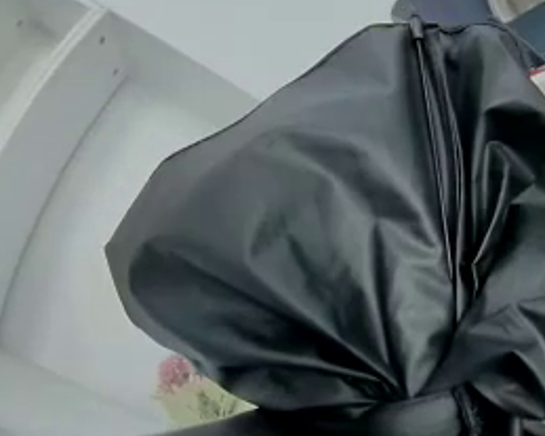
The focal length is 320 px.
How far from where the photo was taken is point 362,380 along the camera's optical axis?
0.077 metres

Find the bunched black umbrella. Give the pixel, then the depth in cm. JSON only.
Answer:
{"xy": [402, 232], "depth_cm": 8.0}

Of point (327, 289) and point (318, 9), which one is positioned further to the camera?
point (318, 9)

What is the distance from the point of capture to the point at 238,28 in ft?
2.835

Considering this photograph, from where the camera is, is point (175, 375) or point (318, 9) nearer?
point (175, 375)

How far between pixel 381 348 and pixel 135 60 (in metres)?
0.810

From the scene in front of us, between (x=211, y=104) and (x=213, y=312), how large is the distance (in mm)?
704

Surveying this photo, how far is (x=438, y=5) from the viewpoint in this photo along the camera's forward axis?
3.073 feet

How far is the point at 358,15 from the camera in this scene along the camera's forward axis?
95.0cm

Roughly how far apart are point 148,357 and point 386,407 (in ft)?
2.661

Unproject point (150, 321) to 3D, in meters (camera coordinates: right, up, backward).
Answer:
(-0.038, -0.030, -0.100)

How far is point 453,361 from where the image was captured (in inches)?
2.70

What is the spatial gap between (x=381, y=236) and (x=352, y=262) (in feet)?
0.035

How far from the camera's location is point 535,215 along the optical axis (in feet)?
0.225

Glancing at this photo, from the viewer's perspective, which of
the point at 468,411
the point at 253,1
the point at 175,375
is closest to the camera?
the point at 468,411

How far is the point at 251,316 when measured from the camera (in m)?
0.090

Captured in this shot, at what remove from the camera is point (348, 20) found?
939 mm

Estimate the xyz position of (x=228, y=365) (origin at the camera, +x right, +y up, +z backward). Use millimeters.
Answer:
(-15, -42, -91)
